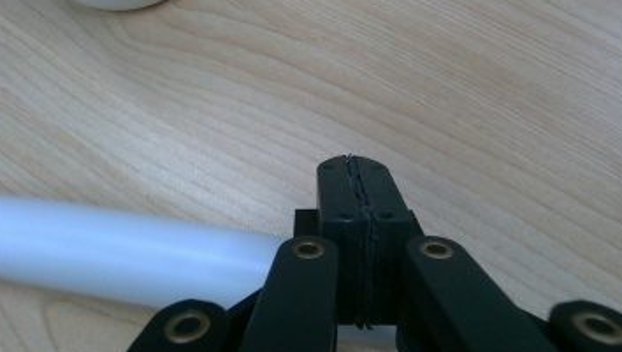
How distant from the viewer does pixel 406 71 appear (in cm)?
15.4

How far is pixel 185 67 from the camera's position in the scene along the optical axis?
0.155 m

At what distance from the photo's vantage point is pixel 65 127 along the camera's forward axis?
0.474 ft

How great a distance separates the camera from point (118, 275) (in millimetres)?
112

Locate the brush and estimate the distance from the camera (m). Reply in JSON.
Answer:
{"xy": [104, 250], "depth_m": 0.114}

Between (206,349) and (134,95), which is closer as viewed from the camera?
(206,349)

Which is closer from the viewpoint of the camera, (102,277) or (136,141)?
(102,277)

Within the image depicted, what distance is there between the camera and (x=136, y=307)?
11.9cm

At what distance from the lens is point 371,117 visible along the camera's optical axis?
146 millimetres

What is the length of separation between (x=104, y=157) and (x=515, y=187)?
0.486ft

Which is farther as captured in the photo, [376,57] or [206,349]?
[376,57]

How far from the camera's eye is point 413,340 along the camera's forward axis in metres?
0.071

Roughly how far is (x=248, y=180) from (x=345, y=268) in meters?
0.067

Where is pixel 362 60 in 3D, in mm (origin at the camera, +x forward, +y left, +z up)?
(156, -22, 48)

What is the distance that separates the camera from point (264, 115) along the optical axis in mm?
146

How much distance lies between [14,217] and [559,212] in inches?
6.97

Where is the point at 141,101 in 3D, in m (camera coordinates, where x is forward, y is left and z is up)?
(0.149, 0.066, 0.029)

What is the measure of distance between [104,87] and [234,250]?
102mm
